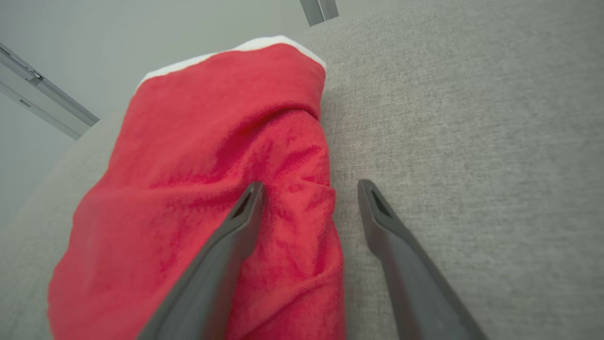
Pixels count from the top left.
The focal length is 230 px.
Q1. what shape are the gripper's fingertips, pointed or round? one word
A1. pointed

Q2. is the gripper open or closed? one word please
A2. open

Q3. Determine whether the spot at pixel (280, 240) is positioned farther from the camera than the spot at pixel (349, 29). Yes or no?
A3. No.

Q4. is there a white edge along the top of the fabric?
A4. yes, there is

